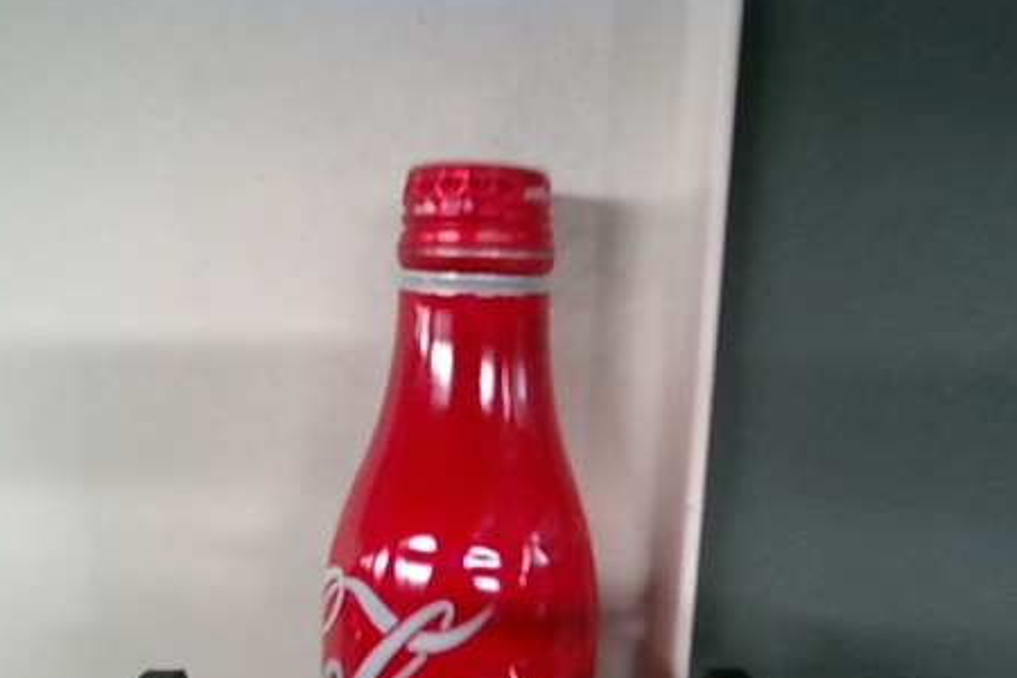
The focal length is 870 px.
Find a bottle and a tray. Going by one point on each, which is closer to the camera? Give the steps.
Bottle: at (459, 611), depth ≈ 15.2 cm
Tray: at (102, 102), depth ≈ 20.1 cm
Depths: 15.2 < 20.1
Answer: bottle
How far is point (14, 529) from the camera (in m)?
0.22
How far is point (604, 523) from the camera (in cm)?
19.4
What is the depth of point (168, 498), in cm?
21.0
